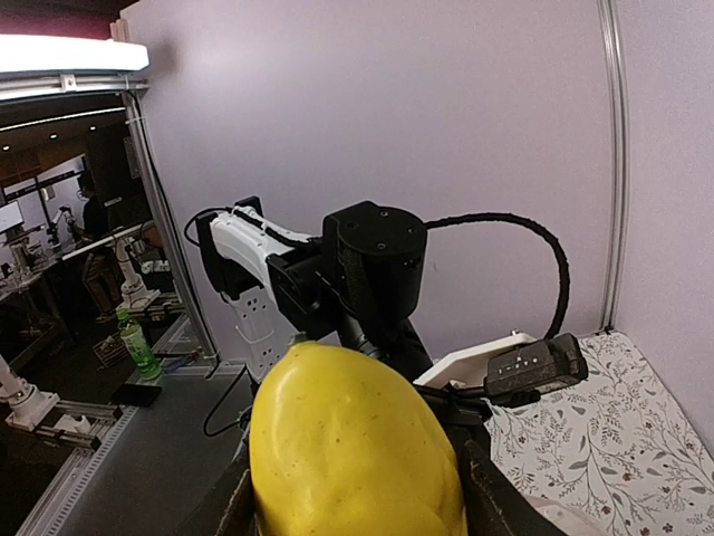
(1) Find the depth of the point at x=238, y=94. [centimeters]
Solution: I'd estimate 68.9 cm.
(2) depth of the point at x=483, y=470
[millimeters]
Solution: Its depth is about 75 mm.
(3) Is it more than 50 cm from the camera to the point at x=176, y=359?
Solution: yep
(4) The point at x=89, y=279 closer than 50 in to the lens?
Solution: nope
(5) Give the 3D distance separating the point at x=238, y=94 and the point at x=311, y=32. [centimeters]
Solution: 19.2 cm
